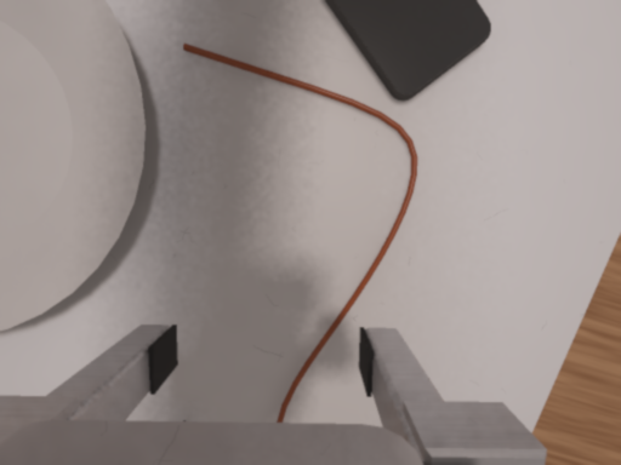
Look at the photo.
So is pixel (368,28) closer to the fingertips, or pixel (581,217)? pixel (368,28)
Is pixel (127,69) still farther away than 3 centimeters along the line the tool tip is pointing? Yes.
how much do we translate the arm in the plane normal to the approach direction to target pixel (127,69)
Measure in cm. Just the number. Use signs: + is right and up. -8.3, +12.7
